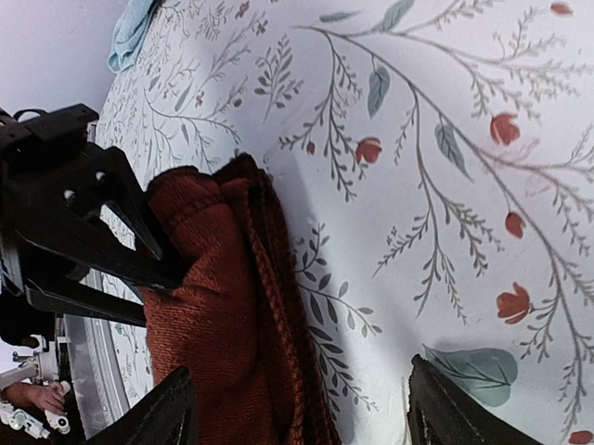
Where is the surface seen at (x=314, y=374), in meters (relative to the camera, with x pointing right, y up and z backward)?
(0.007, -0.065, -0.122)

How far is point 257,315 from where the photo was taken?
0.133 m

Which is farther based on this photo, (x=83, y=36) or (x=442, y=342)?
(x=83, y=36)

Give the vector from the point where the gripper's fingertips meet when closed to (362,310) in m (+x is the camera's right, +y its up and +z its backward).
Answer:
(0.023, 0.018, -0.021)

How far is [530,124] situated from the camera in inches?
3.10

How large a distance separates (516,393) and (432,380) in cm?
3.1

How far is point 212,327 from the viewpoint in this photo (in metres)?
0.118

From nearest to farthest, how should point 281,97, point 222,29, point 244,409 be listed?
point 244,409 < point 281,97 < point 222,29

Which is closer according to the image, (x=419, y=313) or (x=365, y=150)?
(x=419, y=313)

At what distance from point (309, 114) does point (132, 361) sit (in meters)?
0.300

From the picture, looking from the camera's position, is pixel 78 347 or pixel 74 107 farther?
pixel 78 347

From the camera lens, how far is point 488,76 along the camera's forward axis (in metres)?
0.089

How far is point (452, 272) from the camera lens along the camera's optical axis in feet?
0.307

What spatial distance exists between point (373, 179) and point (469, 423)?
0.292ft

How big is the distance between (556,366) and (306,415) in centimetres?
9.6

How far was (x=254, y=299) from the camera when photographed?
0.436 feet

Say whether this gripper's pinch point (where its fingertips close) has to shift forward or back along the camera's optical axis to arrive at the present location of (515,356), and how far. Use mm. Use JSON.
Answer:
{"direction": "back", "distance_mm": 18}

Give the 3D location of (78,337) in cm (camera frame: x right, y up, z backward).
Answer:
(-46.9, -25.1, -53.0)

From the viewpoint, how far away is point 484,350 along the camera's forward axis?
0.269 ft

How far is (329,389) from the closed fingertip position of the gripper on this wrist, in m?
0.034

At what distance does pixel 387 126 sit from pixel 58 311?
0.179 m

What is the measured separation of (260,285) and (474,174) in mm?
96

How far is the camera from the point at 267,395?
0.122 m

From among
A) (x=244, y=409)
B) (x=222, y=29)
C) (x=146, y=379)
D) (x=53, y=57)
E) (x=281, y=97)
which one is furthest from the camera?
(x=53, y=57)

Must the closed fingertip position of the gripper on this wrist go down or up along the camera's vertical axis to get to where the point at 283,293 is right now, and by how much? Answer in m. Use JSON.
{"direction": "up", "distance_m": 0.021}

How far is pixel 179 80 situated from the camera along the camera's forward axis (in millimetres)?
262

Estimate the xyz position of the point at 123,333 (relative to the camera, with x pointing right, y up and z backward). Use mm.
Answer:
(-193, -125, -298)
